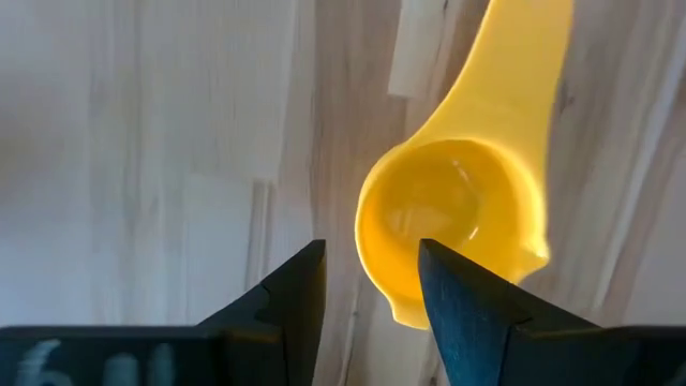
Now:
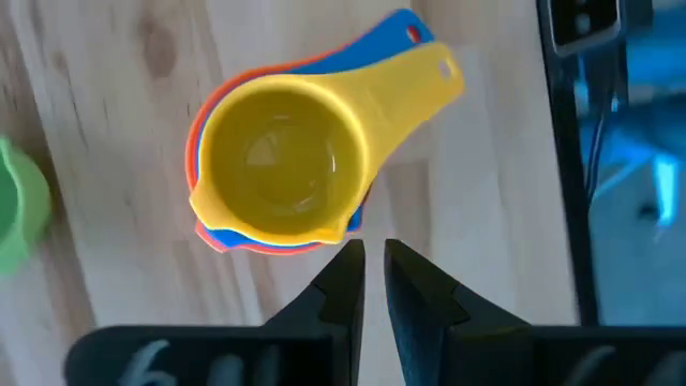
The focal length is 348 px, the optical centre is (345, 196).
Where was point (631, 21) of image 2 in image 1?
out of view
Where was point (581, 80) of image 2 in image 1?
out of view
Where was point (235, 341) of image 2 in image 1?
on the gripper
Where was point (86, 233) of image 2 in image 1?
out of view
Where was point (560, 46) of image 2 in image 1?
out of view
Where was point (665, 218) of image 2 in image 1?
out of view
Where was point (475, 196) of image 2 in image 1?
out of view
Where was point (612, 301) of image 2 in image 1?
out of view
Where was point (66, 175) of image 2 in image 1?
out of view
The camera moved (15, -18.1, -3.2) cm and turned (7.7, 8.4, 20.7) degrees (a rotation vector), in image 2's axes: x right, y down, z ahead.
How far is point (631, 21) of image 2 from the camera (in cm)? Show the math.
Same point in image 1: out of view, so can't triangulate
Depth ≈ 19.6 cm
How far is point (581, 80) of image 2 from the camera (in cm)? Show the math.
Same point in image 1: out of view, so can't triangulate
Depth ≈ 23.8 cm
